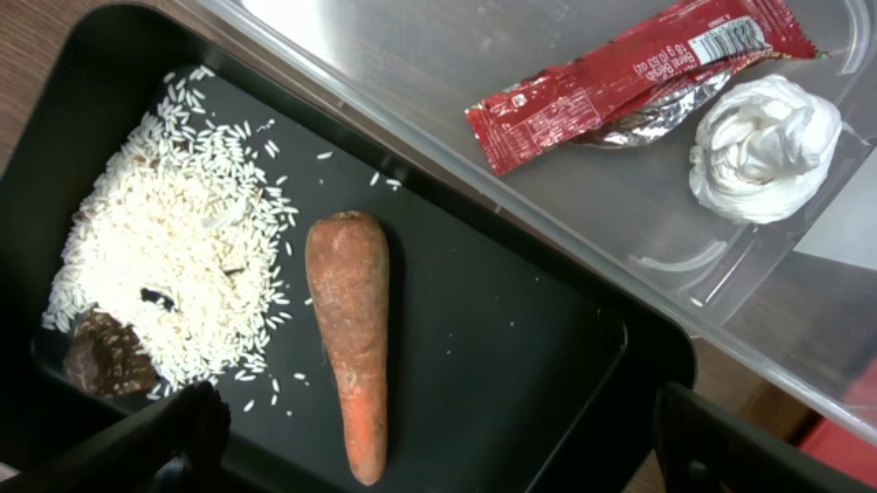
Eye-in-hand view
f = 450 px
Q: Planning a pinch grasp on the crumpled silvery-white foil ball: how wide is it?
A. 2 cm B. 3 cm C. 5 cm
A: C
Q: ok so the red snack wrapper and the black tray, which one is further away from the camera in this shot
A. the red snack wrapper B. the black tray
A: B
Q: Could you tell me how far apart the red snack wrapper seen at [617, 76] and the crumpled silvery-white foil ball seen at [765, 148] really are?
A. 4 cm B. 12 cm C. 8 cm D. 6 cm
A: D
